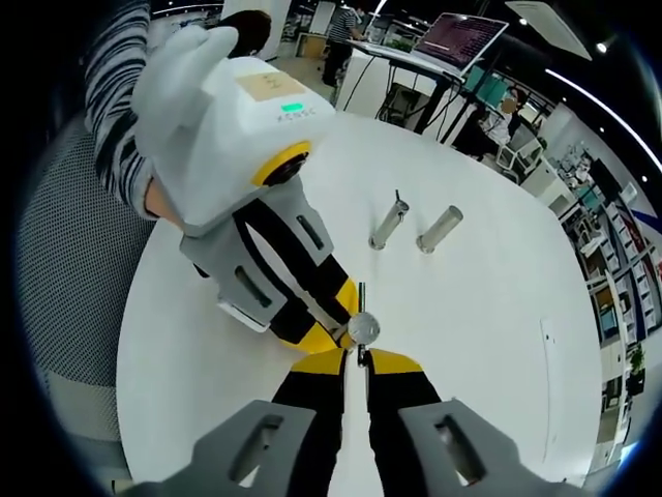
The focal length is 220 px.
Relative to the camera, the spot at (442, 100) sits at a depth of 1422 mm.
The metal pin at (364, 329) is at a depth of 118 mm.
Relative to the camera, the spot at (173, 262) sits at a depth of 161 mm.
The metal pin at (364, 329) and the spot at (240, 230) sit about 87 mm from each other.
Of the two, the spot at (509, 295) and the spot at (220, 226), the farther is the spot at (509, 295).
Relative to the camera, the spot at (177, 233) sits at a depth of 176 mm.
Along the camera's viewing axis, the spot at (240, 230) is 106 mm out.
